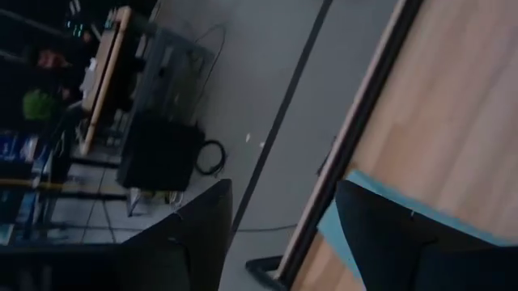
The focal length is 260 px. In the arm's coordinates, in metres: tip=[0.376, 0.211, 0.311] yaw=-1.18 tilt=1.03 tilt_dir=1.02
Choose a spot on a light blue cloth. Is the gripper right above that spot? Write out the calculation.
Light blue cloth: at (334, 229)
Where the gripper would land: (455, 237)
Error right in the image ≈ -0.156 m
Error up in the image ≈ 0.023 m
Image right, in the arm's axes = (cos(yaw), sin(yaw)) = (cos(-1.18), sin(-1.18)) = (0.381, -0.925)
Image up, in the arm's axes = (-sin(yaw), cos(yaw)) = (0.925, 0.381)
Move = error right × image right + error up × image up = -0.156 × (0.381, -0.925) + 0.023 × (0.925, 0.381) = (-0.038, 0.153) m
Goal = tip + move = (0.376, 0.211) + (-0.038, 0.153) = (0.338, 0.364) m
Distance to move = √((-0.038)² + 0.153²) = 0.158 m
Lined up (within 0.02 m)? 0.158 ≥ 0.02, so no
